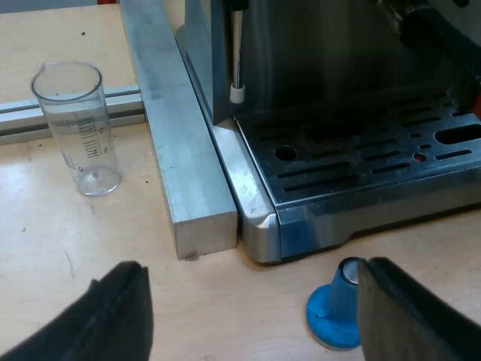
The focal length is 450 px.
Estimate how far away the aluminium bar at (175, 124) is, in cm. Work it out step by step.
Physical span: about 5.0 cm
Opposite edges: (150, 130), (203, 118)
Span in the image = sqrt((203 - 150)^2 + (130 - 118)^2) = 54 px
Distance = focal length * physical span / span in the image = 450 * 5.0 / 54 = 41.7 cm
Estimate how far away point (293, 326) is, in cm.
34.8
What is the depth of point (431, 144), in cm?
40.8
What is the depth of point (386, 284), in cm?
10.0
